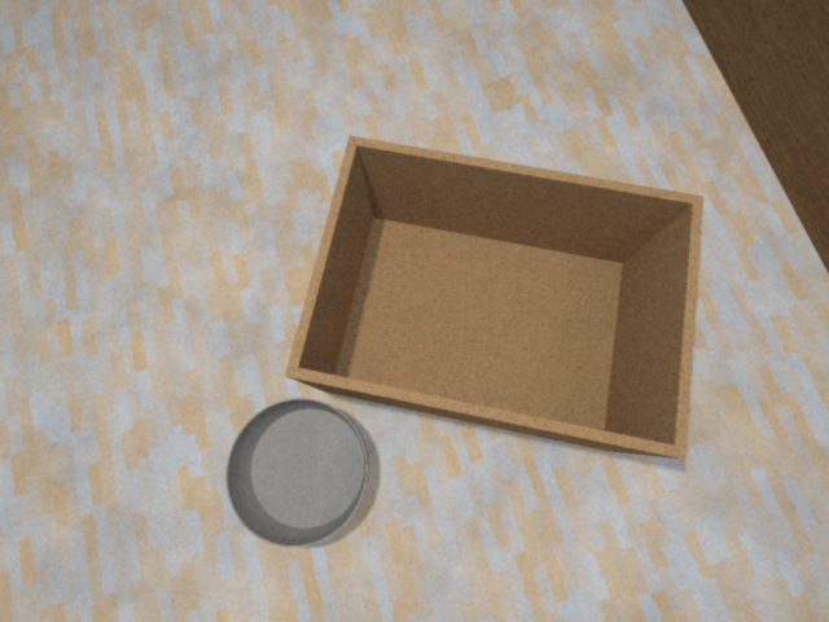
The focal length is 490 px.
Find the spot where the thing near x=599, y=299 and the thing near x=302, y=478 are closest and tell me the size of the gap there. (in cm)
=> 0.9
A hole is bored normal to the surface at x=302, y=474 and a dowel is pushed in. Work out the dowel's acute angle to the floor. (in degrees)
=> 90
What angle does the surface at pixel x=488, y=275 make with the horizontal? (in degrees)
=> 0
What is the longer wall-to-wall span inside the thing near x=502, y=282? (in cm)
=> 23.6
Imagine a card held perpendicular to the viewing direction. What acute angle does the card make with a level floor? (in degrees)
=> 14
